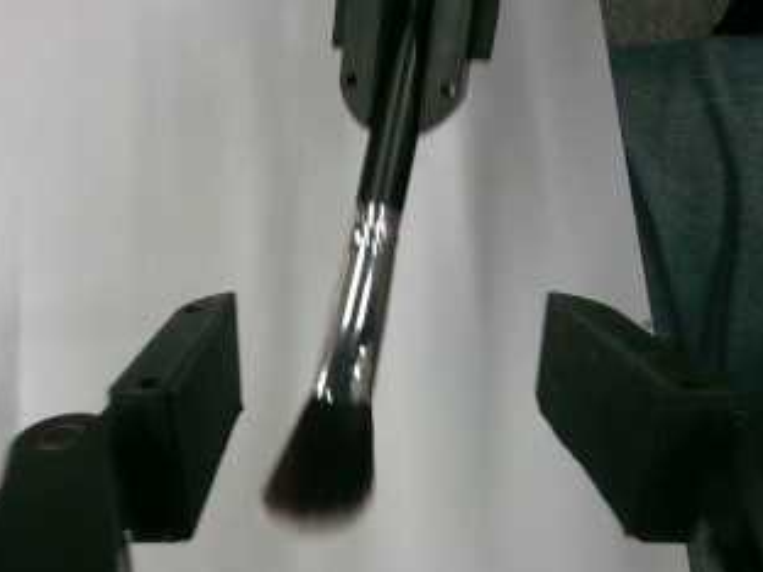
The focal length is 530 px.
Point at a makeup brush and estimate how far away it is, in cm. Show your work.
Location: (319, 485)
Edges: (307, 527), (419, 119)
Apparent size = √((419 - 307)² + (527 - 119)²) = 423 px
Physical size ≈ 10.2 cm
Distance = focal length × physical size / apparent size = 530 × 10.2 / 423 = 12.8 cm
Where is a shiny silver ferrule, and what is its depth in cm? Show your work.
Location: (346, 377)
Edges: (341, 401), (377, 204)
Apparent size = √((377 - 341)² + (401 - 204)²) = 200 px
Physical size ≈ 4.8 cm
Distance = focal length × physical size / apparent size = 530 × 4.8 / 200 = 12.7 cm
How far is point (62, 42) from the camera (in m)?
0.272
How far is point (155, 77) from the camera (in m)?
0.259
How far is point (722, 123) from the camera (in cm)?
26.1
